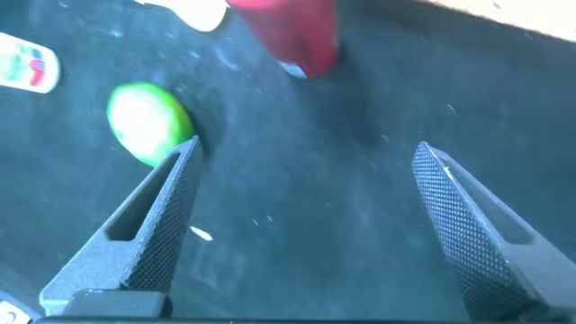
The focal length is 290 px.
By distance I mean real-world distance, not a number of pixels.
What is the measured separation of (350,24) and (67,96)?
321 mm

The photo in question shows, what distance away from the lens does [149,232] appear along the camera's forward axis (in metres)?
0.081

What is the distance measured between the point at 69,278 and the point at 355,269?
230mm

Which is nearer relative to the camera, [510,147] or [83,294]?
[83,294]

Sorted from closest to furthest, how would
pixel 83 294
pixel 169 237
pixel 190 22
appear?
1. pixel 83 294
2. pixel 169 237
3. pixel 190 22

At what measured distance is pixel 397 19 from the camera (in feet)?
0.792

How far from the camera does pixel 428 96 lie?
237mm

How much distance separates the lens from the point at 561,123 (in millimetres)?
214

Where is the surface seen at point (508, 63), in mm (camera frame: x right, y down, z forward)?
(171, -78, 222)

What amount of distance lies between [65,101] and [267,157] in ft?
0.837

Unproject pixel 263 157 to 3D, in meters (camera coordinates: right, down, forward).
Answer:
(-0.022, -0.007, 0.276)

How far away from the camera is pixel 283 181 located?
272mm

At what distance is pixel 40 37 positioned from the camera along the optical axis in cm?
34.1

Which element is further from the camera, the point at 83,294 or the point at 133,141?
the point at 133,141

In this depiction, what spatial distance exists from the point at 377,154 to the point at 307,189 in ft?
0.225

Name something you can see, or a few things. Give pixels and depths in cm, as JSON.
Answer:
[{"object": "lime", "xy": [147, 121], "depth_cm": 24.3}]

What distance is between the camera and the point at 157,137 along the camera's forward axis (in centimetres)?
24.4

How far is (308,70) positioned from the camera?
0.784 feet
